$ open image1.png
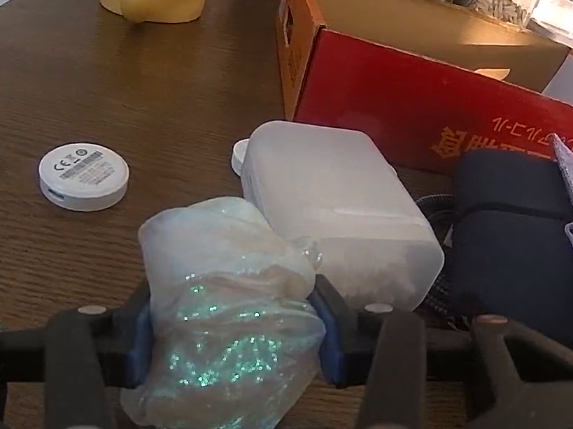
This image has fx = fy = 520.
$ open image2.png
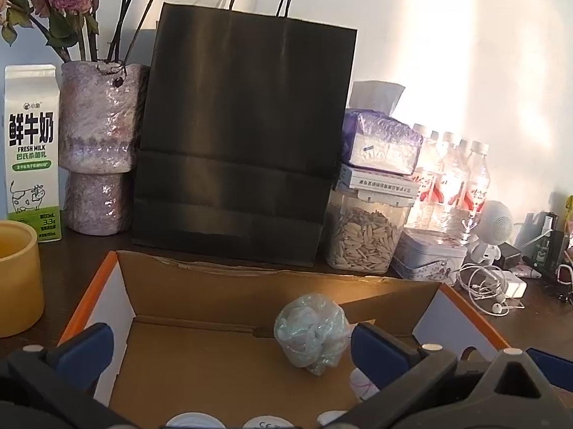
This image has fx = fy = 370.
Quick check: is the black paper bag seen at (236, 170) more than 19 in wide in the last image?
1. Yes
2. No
2
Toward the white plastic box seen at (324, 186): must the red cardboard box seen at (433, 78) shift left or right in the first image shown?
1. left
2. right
1
